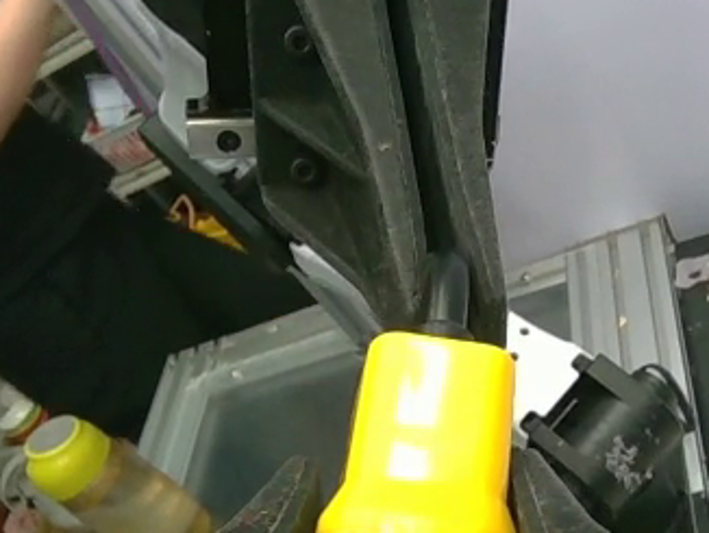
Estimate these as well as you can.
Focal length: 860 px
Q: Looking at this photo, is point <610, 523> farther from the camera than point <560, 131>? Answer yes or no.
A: no
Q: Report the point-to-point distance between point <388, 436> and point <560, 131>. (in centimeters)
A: 61.4 cm
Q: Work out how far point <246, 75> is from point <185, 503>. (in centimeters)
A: 62.8 cm
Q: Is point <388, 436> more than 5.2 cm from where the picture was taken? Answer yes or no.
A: yes
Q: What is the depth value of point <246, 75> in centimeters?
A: 21.5 cm
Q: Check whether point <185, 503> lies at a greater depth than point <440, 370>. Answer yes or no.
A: yes
